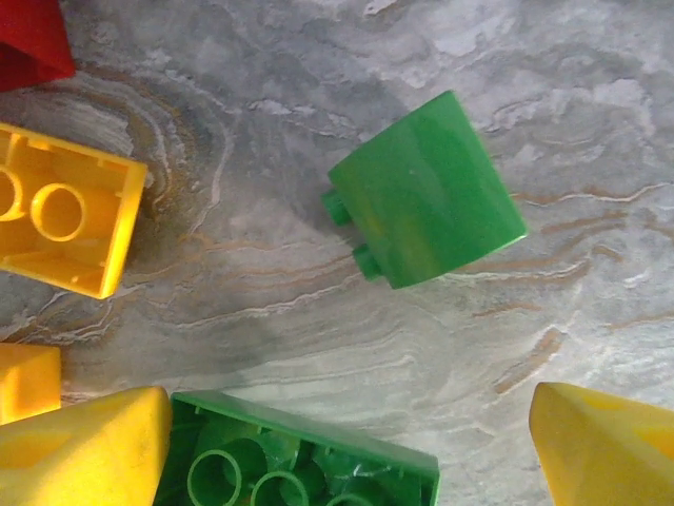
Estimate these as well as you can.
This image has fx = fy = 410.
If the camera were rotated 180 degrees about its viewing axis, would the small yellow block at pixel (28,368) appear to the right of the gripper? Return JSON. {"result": "yes"}
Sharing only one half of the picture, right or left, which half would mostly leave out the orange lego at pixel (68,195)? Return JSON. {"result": "right"}
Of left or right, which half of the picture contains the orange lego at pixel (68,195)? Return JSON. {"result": "left"}
